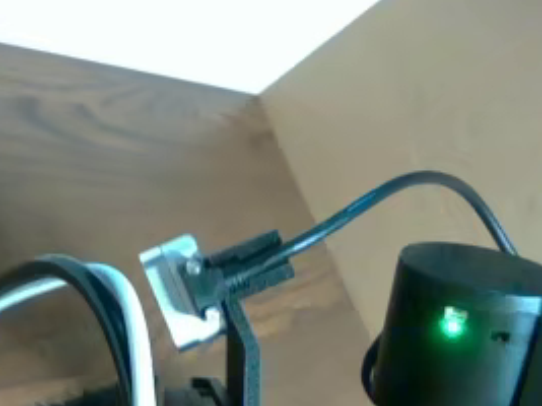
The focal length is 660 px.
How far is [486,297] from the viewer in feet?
0.740

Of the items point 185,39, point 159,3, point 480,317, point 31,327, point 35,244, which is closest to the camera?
point 480,317

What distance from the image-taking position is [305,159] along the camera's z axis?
97.9 cm

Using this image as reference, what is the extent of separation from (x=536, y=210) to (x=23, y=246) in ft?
1.931

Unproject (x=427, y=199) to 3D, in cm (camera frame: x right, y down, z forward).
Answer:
(19.3, -0.2, 89.0)

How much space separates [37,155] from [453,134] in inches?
20.48

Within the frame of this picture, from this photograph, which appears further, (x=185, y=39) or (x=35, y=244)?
(x=185, y=39)

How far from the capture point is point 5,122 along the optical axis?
1.905ft

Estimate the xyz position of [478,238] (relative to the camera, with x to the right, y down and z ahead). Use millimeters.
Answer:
(245, 45, 856)

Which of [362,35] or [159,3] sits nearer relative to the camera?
[159,3]

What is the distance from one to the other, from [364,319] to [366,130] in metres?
0.259

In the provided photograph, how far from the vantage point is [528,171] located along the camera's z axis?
0.831 m

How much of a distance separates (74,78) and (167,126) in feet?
0.458

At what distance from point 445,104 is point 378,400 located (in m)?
0.680

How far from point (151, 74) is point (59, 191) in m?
0.279

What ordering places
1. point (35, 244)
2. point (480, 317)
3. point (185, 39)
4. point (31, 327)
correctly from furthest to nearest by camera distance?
point (185, 39), point (35, 244), point (31, 327), point (480, 317)

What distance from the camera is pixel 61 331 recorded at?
1.698 feet

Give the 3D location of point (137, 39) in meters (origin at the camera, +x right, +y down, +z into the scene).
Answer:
(-0.154, -0.185, 0.748)

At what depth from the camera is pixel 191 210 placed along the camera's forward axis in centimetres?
75.0

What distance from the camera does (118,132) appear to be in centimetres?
71.1

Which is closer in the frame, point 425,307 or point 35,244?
point 425,307

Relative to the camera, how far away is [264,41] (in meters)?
0.895

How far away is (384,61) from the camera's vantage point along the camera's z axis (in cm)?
92.3
